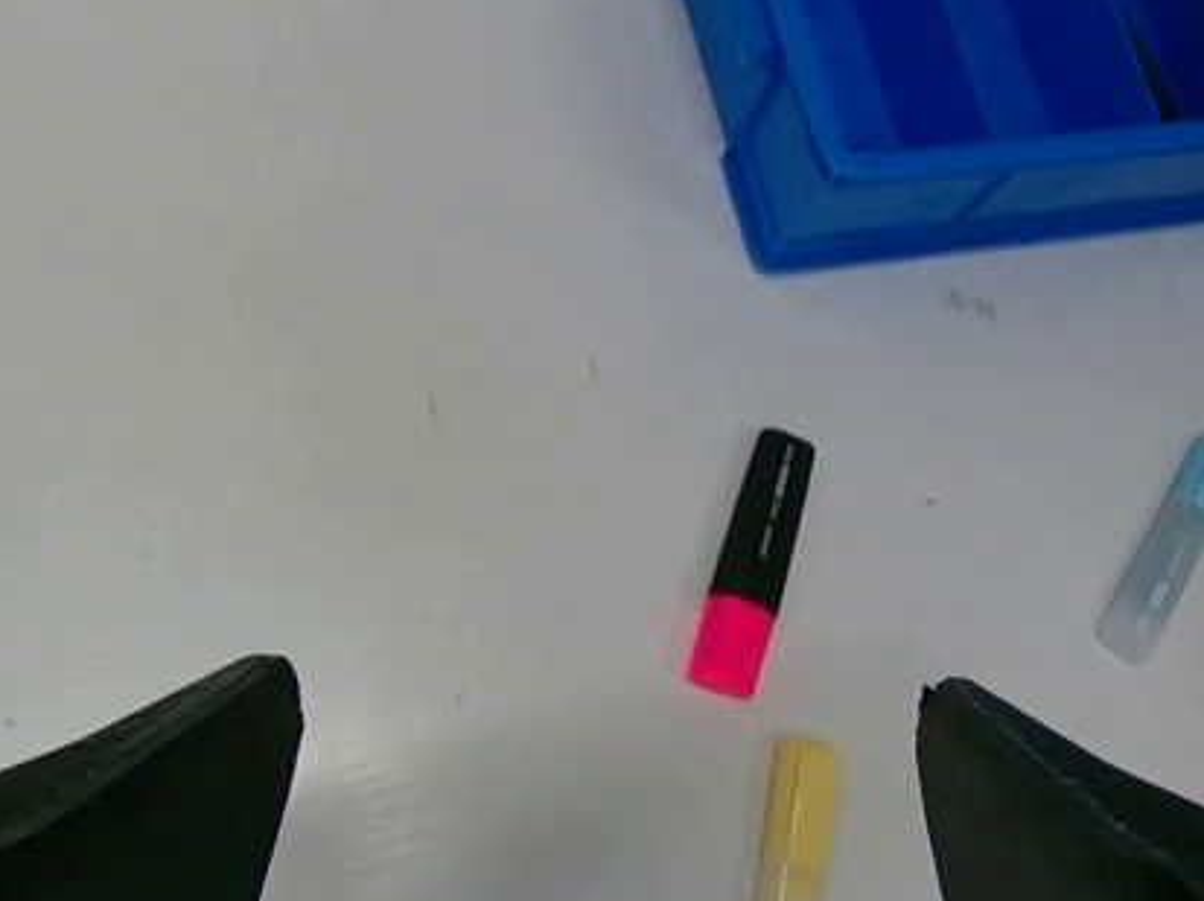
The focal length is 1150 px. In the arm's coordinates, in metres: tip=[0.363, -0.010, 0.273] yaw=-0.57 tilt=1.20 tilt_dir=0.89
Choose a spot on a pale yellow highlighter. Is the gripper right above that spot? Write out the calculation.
Pale yellow highlighter: at (800, 817)
Where the gripper would land: (429, 828)
Gap right in the picture ≈ 0.129 m
Gap up in the picture ≈ 0.007 m
Picture right, in the arm's axes = (cos(yaw), sin(yaw)) = (cos(-0.57), sin(-0.57)) = (0.842, -0.540)
Picture up, in the arm's axes = (-sin(yaw), cos(yaw)) = (0.540, 0.842)
Move = gap right × picture right + gap up × picture up = 0.129 × (0.842, -0.540) + 0.007 × (0.540, 0.842) = (0.112, -0.064) m
Target = tip + move = (0.363, -0.010) + (0.112, -0.064) = (0.475, -0.074) m
Length of the move = √(0.112² + (-0.064)²) = 0.129 m
Lined up (within 0.02 m)? 0.129 ≥ 0.02, so no
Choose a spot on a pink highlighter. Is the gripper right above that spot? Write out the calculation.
Pink highlighter: at (768, 517)
Where the gripper would land: (429, 828)
Gap right in the picture ≈ 0.117 m
Gap up in the picture ≈ 0.116 m
Picture right, in the arm's axes = (cos(yaw), sin(yaw)) = (cos(-0.57), sin(-0.57)) = (0.842, -0.540)
Picture up, in the arm's axes = (-sin(yaw), cos(yaw)) = (0.540, 0.842)
Move = gap right × picture right + gap up × picture up = 0.117 × (0.842, -0.540) + 0.116 × (0.540, 0.842) = (0.161, 0.034) m
Target = tip + move = (0.363, -0.010) + (0.161, 0.034) = (0.524, 0.024) m
Length of the move = √(0.161² + 0.034²) = 0.165 m
Lined up (within 0.02 m)? 0.165 ≥ 0.02, so no
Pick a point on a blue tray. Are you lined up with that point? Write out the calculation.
Blue tray: at (948, 42)
Where the gripper would land: (429, 828)
Gap right in the picture ≈ 0.179 m
Gap up in the picture ≈ 0.308 m
Picture right, in the arm's axes = (cos(yaw), sin(yaw)) = (cos(-0.57), sin(-0.57)) = (0.842, -0.540)
Picture up, in the arm's axes = (-sin(yaw), cos(yaw)) = (0.540, 0.842)
Move = gap right × picture right + gap up × picture up = 0.179 × (0.842, -0.540) + 0.308 × (0.540, 0.842) = (0.317, 0.163) m
Target = tip + move = (0.363, -0.010) + (0.317, 0.163) = (0.680, 0.153) m
Length of the move = √(0.317² + 0.163²) = 0.356 m
Lined up (within 0.02 m)? 0.356 ≥ 0.02, so no
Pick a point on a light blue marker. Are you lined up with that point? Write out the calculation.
Light blue marker: at (1202, 494)
Where the gripper would land: (429, 828)
Gap right in the picture ≈ 0.317 m
Gap up in the picture ≈ 0.149 m
Picture right, in the arm's axes = (cos(yaw), sin(yaw)) = (cos(-0.57), sin(-0.57)) = (0.842, -0.540)
Picture up, in the arm's axes = (-sin(yaw), cos(yaw)) = (0.540, 0.842)
Move = gap right × picture right + gap up × picture up = 0.317 × (0.842, -0.540) + 0.149 × (0.540, 0.842) = (0.347, -0.046) m
Target = tip + move = (0.363, -0.010) + (0.347, -0.046) = (0.710, -0.056) m
Length of the move = √(0.347² + (-0.046)²) = 0.350 m
Lined up (within 0.02 m)? 0.350 ≥ 0.02, so no
